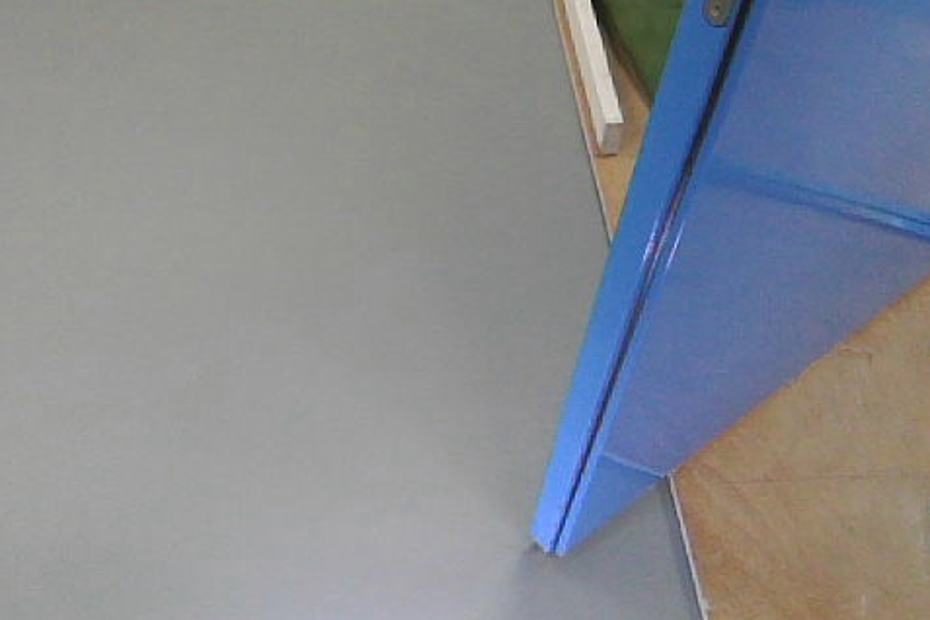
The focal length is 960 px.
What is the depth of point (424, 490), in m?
1.361
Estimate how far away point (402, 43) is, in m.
1.973
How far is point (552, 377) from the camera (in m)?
1.480
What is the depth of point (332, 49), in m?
1.946
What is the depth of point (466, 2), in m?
2.062
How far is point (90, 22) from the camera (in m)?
2.060
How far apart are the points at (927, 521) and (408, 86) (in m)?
1.158
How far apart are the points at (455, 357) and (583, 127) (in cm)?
56.1
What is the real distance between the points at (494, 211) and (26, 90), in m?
0.999
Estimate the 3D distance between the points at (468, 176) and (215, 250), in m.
0.472
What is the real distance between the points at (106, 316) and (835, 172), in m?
1.103
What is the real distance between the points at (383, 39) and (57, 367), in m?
0.935
